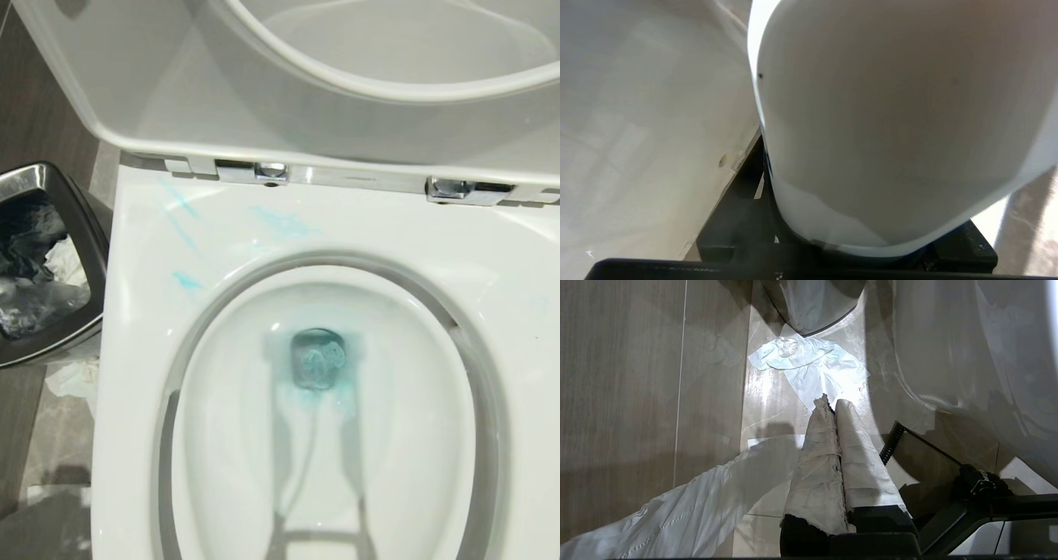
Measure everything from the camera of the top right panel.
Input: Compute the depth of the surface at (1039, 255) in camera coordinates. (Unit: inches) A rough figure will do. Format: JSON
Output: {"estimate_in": 10}
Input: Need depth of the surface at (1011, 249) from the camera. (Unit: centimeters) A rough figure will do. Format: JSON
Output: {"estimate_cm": 28}
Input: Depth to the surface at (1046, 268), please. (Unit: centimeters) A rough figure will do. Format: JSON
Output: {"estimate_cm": 25}
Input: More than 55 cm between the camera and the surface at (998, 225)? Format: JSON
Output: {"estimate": false}
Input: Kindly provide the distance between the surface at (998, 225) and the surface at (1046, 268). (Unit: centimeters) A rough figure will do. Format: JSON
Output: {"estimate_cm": 6}
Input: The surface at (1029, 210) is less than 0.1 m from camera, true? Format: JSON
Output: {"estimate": false}
